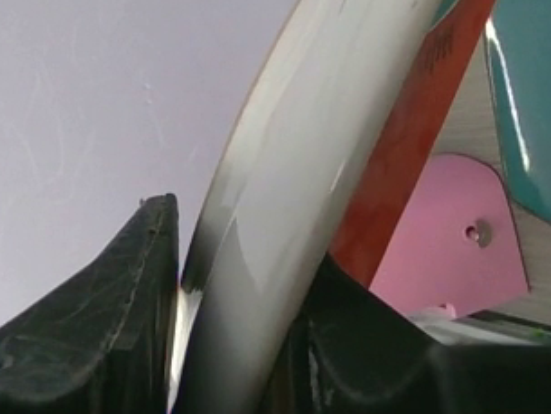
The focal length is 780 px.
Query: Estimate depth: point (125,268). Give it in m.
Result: 0.110 metres
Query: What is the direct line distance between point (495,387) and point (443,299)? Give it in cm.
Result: 57.2 centimetres
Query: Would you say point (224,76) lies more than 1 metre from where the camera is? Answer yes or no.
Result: No
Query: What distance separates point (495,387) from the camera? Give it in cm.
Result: 3.6 centimetres
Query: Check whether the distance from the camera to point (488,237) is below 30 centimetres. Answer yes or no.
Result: No
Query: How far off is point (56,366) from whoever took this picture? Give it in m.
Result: 0.077 metres
